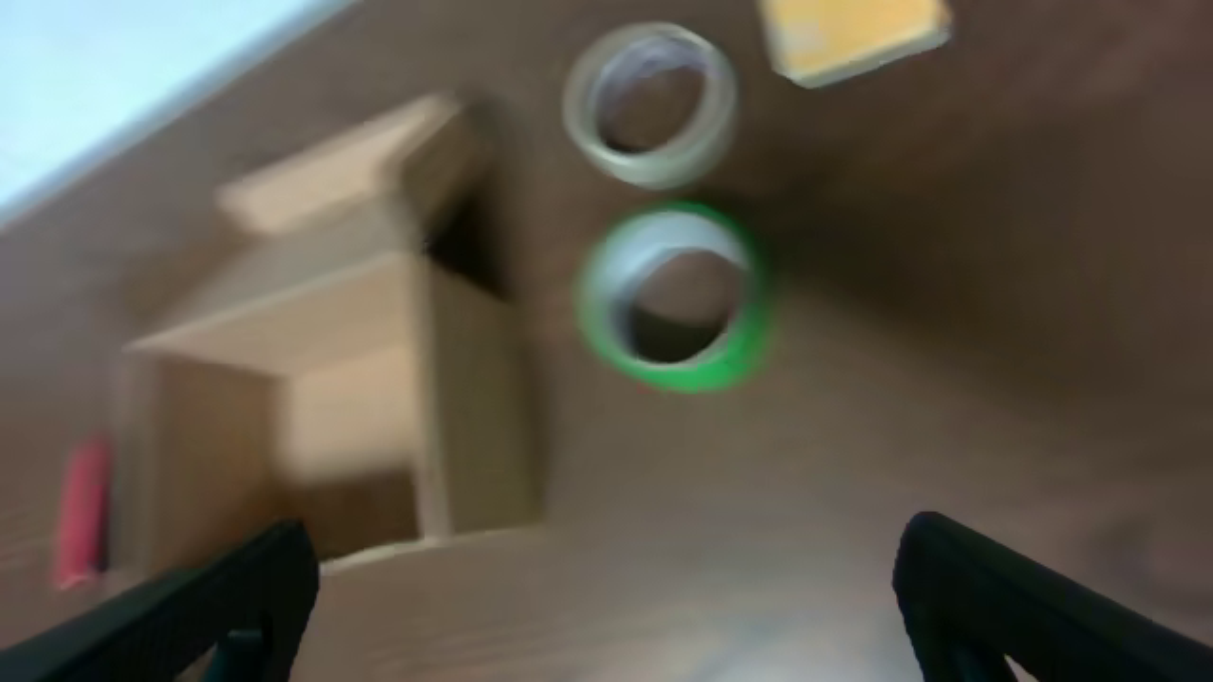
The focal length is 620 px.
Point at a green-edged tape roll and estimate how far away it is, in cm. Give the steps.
Location: (675, 228)
Opposite edges: (673, 203), (673, 389)
Size in pixels = 389 - 203 = 186 px
Real size ≈ 9.2 cm
Distance = focal length * real size / size in pixels = 620 * 9.2 / 186 = 30.7 cm
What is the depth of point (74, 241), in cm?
54.8
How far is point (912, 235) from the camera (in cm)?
30.9
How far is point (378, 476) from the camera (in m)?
0.387
